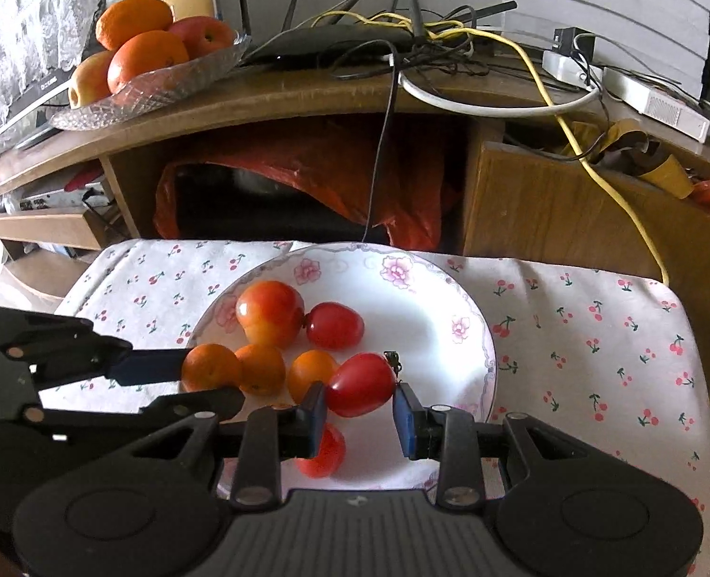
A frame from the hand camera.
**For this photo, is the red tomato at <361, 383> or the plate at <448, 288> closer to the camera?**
the red tomato

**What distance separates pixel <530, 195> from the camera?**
about 22.4 cm

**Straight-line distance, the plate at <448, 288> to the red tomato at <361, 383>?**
about 9.9 cm

